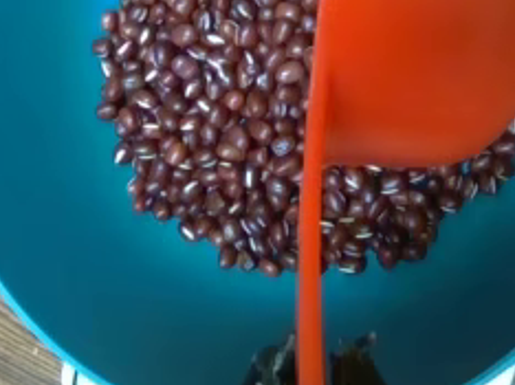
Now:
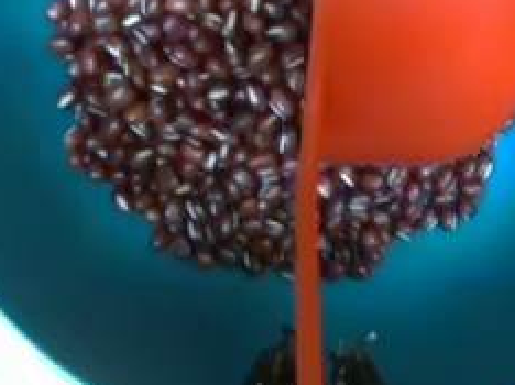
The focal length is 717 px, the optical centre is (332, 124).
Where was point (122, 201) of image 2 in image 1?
[187, 231]
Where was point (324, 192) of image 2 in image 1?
[354, 184]
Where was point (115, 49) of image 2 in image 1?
[144, 102]
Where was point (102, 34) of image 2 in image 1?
[132, 92]
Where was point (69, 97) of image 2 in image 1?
[122, 153]
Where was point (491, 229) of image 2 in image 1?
out of view
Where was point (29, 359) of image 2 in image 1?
hidden
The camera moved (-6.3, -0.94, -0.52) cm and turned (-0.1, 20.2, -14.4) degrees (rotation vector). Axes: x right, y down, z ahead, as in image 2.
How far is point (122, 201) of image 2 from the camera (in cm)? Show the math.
Same point in image 1: (187, 231)
Lens distortion: small
With the camera's turn undone = (187, 231) rotated by (0.1, -20.2, 14.4) degrees = (-134, 166)
Parallax in x = -134 - 122 = -256 px
Pixels from centre = -134 - 332 = -466 px
Depth = (focal length * move right - pixels from centre * move ahead) / parallax = (717 * (-6.3) - (-466) * (-0.52)) / (-256) = (-4517.1 - 242.32) / (-256) = -4759.42 / (-256) = 18.6 cm
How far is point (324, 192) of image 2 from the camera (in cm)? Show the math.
Same point in image 1: (354, 184)
Lens distortion: small
With the camera's turn undone = (354, 184) rotated by (0.1, -20.2, 14.4) degrees = (79, 157)
Parallax in x = 79 - 324 = -245 px
Pixels from centre = 79 - 332 = -253 px
Depth = (focal length * move right - pixels from centre * move ahead) / parallax = (717 * (-6.3) - (-253) * (-0.52)) / (-245) = (-4517.1 - 131.56) / (-245) = -4648.66 / (-245) = 19.0 cm
